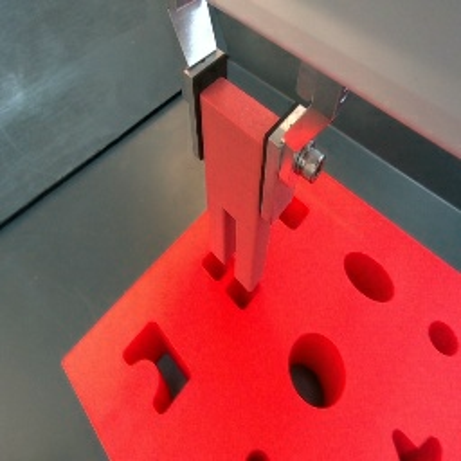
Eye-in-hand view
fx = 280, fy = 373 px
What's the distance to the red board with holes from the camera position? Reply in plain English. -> It's roughly 0.181 metres from the lens.
